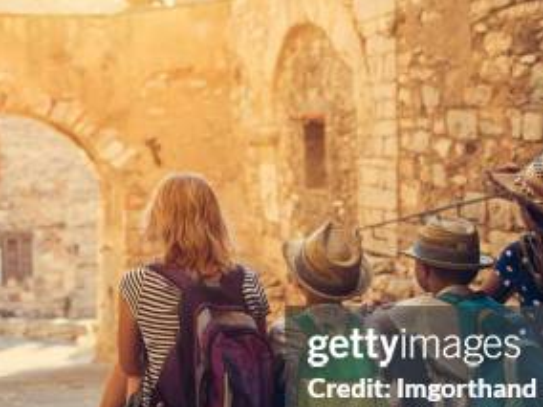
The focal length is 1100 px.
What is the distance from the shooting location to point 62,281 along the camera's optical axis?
22.9m

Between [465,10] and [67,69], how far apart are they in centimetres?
506

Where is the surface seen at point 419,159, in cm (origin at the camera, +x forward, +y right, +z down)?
(723, 96, -28)

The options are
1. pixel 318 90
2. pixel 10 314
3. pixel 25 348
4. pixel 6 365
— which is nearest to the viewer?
pixel 318 90

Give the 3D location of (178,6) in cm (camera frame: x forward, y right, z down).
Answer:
(1096, -93, -197)

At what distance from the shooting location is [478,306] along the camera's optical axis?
3499 millimetres

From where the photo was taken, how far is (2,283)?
75.4ft

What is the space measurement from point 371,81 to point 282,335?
465 centimetres

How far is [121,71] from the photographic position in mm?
10711

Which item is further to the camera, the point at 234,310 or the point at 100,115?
the point at 100,115

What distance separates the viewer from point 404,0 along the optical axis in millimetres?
7364

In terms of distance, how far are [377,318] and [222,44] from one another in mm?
7752

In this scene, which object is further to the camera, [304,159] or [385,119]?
[304,159]

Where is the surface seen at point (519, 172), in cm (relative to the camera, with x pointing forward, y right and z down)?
(390, 86, -11)

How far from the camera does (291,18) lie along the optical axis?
943 cm

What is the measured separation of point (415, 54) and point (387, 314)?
3.95m

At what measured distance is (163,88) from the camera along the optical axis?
35.5 ft

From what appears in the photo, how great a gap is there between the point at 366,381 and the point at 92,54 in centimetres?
774

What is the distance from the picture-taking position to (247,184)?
10.8 metres

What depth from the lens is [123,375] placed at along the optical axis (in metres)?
3.51

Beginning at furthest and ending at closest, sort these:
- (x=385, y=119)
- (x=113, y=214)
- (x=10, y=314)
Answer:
(x=10, y=314), (x=113, y=214), (x=385, y=119)

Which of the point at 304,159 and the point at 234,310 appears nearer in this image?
the point at 234,310

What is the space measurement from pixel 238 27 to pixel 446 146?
437 cm
